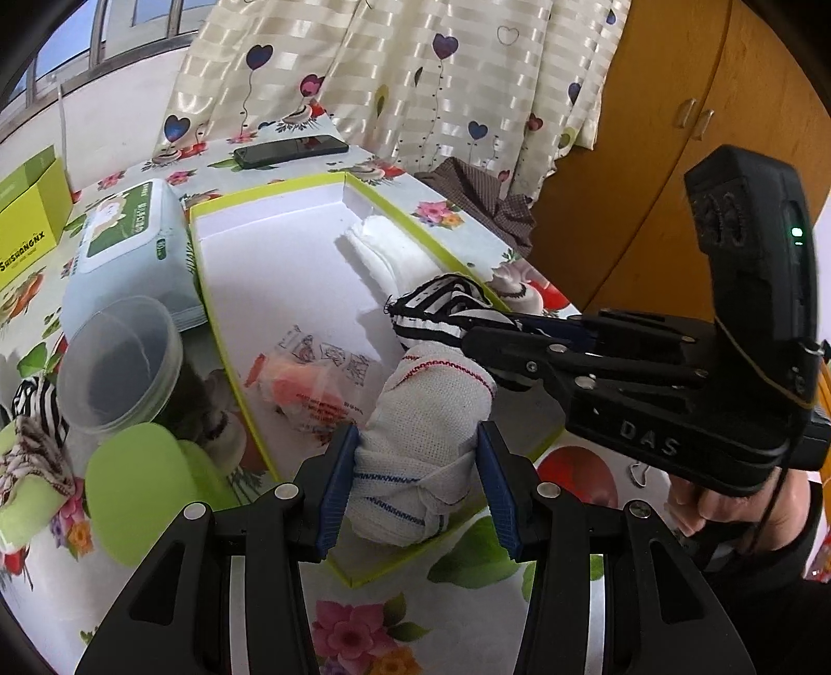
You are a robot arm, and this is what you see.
> The white cloth at [414, 455] is fixed. To meet it, should the grey cloth at [471, 188] go farther from the camera or closer to the camera? Reply with one of those two words. Return JSON.
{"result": "closer"}
> Is the white cloth at [414, 455] small enough across to fit between gripper fingers set to 20 mm? Return JSON.
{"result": false}
> On screen, relative to the grey cloth at [471, 188], is the white cloth at [414, 455] up or down? Return JSON.
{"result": "down"}
